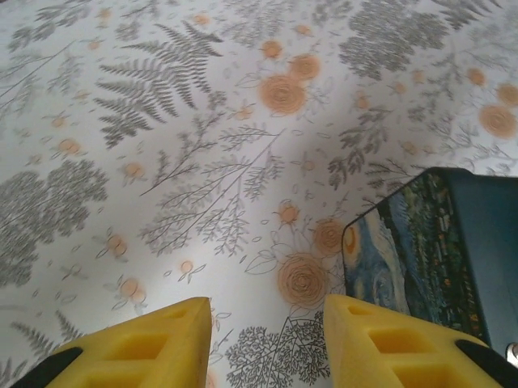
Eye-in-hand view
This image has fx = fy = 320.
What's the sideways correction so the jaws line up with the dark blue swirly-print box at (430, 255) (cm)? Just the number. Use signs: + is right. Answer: 7.6
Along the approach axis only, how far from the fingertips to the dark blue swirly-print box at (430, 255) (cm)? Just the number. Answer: 4.9
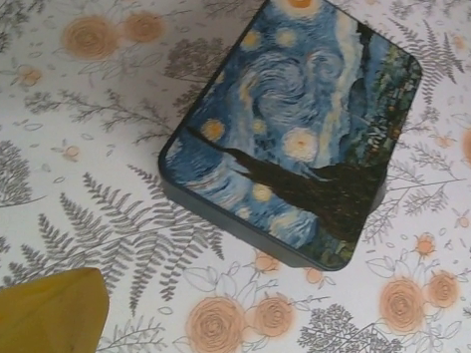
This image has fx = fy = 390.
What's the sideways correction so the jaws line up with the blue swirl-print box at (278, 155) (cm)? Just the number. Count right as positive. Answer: -1.0
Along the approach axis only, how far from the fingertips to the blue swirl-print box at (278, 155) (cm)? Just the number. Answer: 14.1
